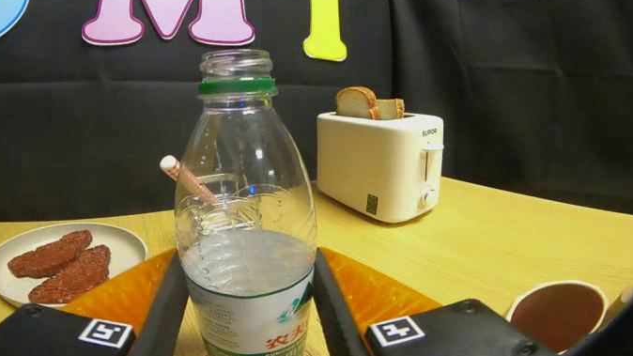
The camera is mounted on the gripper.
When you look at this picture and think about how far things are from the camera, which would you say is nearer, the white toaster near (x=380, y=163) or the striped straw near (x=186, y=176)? The striped straw
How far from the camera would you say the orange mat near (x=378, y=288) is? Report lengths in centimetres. 11.5 centimetres
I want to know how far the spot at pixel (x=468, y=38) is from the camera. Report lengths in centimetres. 80.4 centimetres
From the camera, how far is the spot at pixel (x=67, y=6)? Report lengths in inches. 11.6 inches
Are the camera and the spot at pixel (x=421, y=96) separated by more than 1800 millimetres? No
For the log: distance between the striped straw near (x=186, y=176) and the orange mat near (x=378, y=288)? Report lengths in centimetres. 9.0 centimetres
